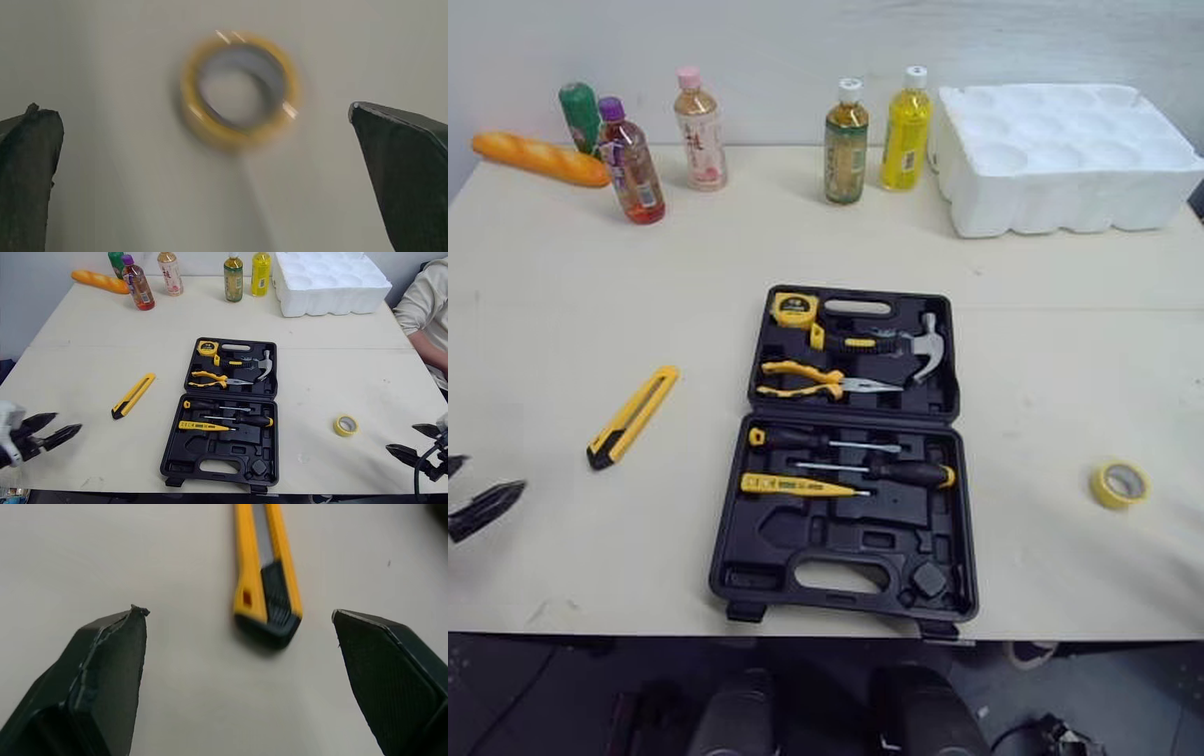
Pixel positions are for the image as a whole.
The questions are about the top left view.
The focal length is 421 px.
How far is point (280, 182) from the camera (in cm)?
14.8
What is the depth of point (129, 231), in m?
0.141
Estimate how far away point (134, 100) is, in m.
0.162
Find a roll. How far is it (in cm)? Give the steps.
Pixel: (239, 88)
Opposite edges: (180, 92), (299, 92)
Size in pixels = 299 − 180 = 119 px
Actual size ≈ 4.5 cm
Distance from the camera = focal length × actual size / size in pixels = 421 × 4.5 / 119 = 15.9 cm
